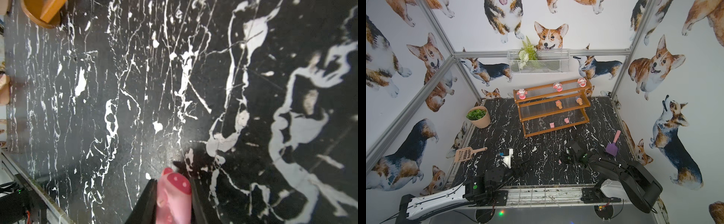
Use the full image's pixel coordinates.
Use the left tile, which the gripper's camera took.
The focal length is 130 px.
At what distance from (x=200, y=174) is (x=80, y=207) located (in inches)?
8.47

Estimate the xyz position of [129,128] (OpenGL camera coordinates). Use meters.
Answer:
(-0.050, -0.015, -0.142)

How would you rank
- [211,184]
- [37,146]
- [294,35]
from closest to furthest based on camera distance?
1. [294,35]
2. [211,184]
3. [37,146]

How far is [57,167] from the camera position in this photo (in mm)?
232

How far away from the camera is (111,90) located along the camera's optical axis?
0.506 feet

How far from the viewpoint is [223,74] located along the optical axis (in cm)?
9.4

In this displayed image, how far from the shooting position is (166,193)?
0.076 meters

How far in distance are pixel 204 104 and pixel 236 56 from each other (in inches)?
1.54

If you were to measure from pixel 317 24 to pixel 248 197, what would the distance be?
10.7 centimetres

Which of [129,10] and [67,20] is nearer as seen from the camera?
[129,10]

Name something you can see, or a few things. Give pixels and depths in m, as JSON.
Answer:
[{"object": "pink pig", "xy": [172, 201], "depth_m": 0.073}]

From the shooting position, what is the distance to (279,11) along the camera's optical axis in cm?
7.7

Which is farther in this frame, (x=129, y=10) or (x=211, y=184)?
(x=129, y=10)

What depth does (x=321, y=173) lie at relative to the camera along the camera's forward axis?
0.232ft

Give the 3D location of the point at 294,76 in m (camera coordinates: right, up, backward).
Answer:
(0.073, 0.021, -0.075)

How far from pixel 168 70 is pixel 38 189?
0.400m

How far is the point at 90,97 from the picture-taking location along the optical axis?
0.175 metres

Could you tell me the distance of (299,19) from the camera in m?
0.073
